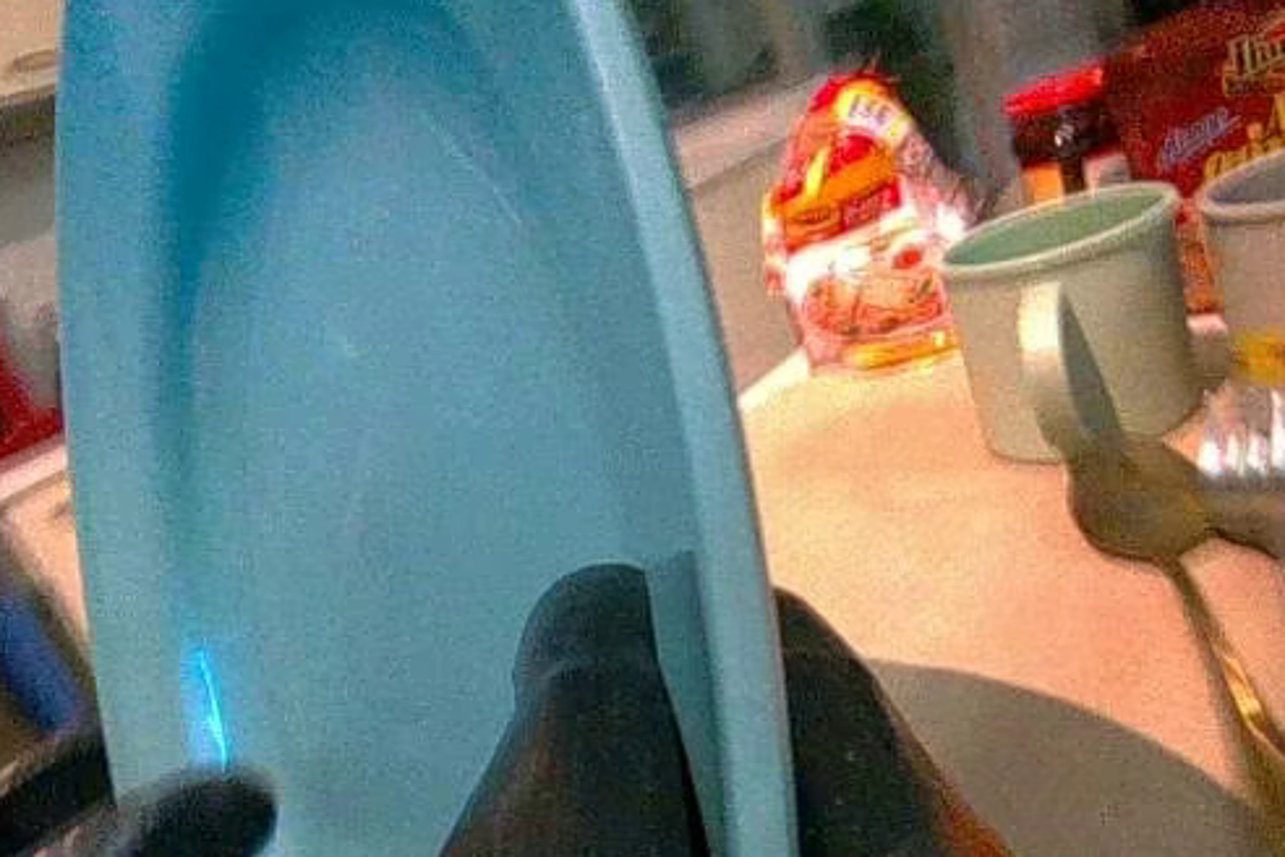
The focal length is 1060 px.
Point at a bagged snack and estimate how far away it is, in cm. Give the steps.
Pixel: (863, 212)
Endpoints: (868, 71), (868, 367)
Size in pixels = 367 - 71 = 296 px
True size ≈ 15.6 cm
Depth = focal length · true size / size in pixels = 1060 · 15.6 / 296 = 55.9 cm
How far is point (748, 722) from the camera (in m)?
0.06
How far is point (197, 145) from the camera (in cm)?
16.8
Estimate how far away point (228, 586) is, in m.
0.21
